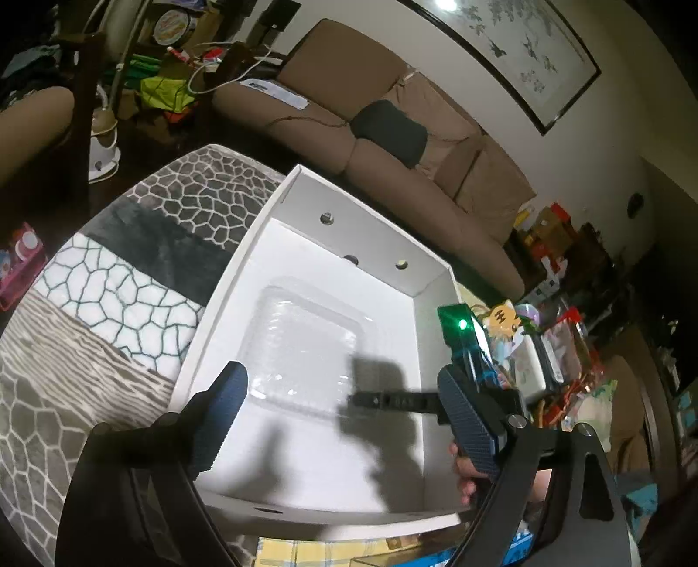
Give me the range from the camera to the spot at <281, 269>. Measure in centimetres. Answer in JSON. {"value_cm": 35.4}
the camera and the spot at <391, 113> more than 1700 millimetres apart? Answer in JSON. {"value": false}
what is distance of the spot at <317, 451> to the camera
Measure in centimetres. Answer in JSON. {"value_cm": 23.6}
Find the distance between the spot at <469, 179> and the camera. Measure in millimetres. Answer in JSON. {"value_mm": 1404}
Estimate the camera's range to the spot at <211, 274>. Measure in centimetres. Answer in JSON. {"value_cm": 29.6}
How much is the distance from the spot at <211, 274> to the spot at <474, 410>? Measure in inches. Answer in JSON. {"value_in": 12.0}
